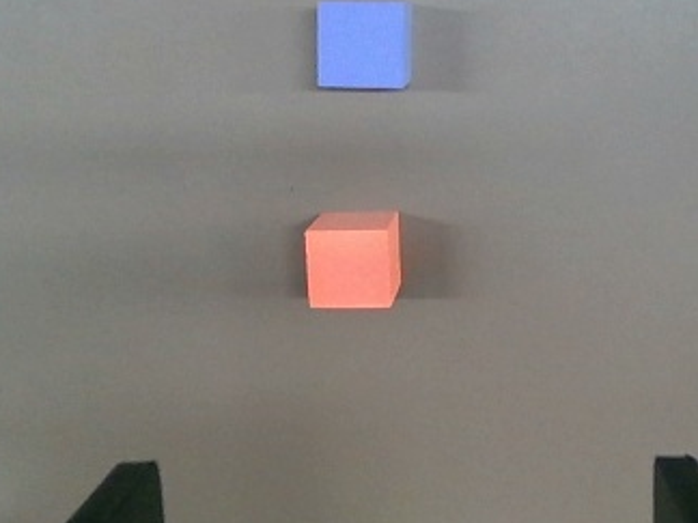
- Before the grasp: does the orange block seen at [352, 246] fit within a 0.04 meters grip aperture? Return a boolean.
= False
